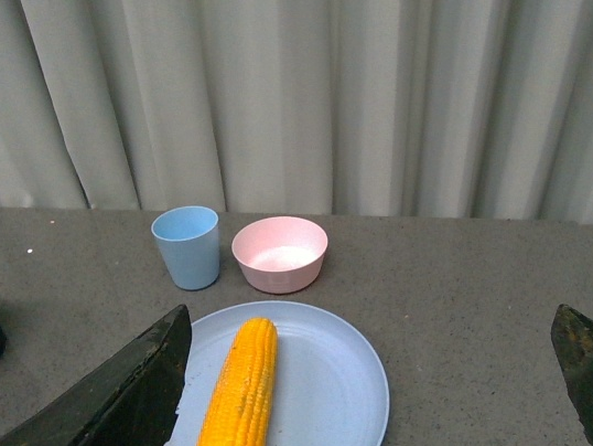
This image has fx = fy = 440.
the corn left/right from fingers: left by 3.0 inches
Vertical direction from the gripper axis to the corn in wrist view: down
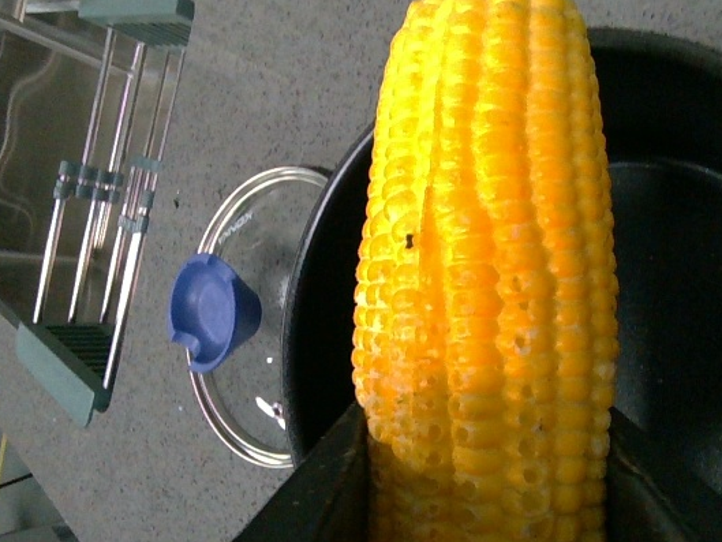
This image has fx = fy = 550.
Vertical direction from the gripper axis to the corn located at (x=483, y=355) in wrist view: up
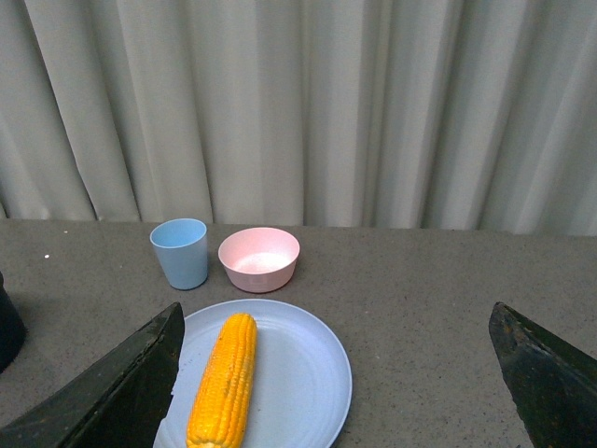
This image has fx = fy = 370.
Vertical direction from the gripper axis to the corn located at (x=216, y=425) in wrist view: down
